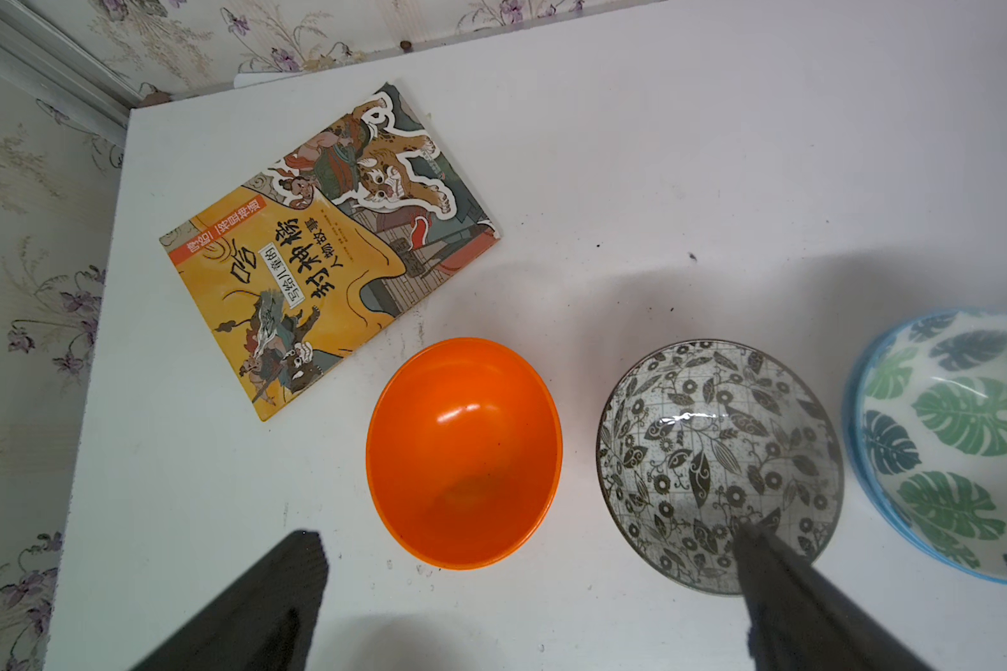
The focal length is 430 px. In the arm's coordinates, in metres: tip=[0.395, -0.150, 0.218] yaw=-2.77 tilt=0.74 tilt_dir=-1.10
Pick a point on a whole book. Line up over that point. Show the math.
Whole book: at (329, 252)
Spot straight below the gripper: (553, 481)
Offset right in the image ≈ -0.185 m
Offset up in the image ≈ 0.156 m
Image right, in the arm's axes = (cos(yaw), sin(yaw)) = (cos(-2.77), sin(-2.77)) = (-0.932, -0.363)
Image up, in the arm's axes = (-sin(yaw), cos(yaw)) = (0.363, -0.932)
Move = offset right × image right + offset up × image up = -0.185 × (-0.932, -0.363) + 0.156 × (0.363, -0.932) = (0.229, -0.078) m
New position = tip + move = (0.395, -0.150) + (0.229, -0.078) = (0.624, -0.228) m
Distance to move = √(0.229² + (-0.078)²) = 0.242 m
Lined up to begin with (within 0.02 m)? 0.242 ≥ 0.02, so no
